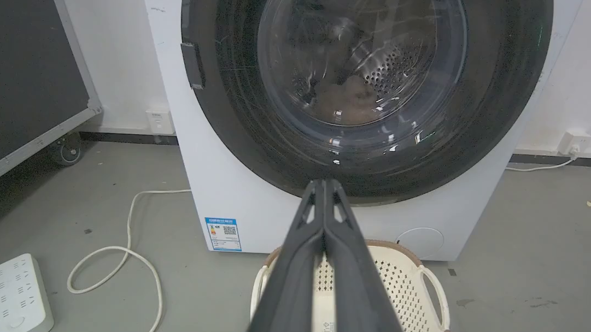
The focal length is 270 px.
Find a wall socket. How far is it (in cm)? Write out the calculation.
Location: (575, 137)
Edge pixels: (568, 154), (581, 130)
Size in pixels = √((581 − 568)² + (154 − 130)²) = 27 px
Real size ≈ 10.4 cm
Depth = focal length × real size ÷ size in pixels = 270 × 10.4 ÷ 27 = 104.0 cm
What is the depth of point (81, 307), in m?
0.528
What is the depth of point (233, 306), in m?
0.559
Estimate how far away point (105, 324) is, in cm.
50.8
